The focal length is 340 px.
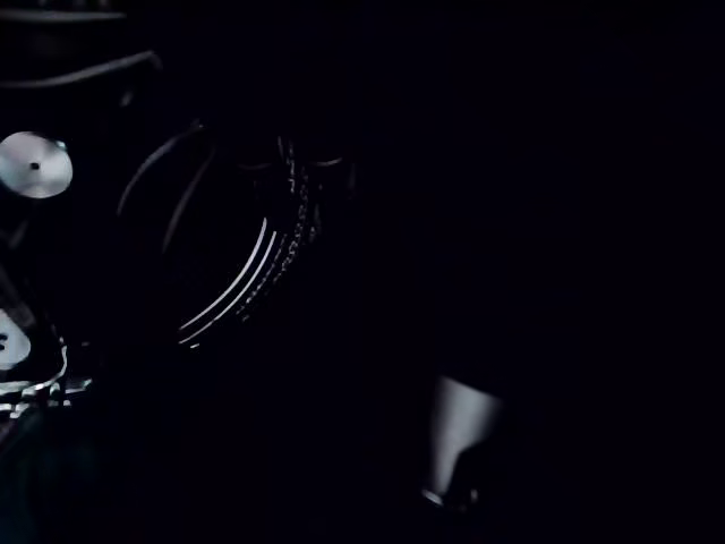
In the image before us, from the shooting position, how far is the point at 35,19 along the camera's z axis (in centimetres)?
13.3

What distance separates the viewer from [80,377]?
0.144 metres

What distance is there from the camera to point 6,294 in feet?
0.434

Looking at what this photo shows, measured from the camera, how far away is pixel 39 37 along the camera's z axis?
137 mm

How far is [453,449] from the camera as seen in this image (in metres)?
0.164
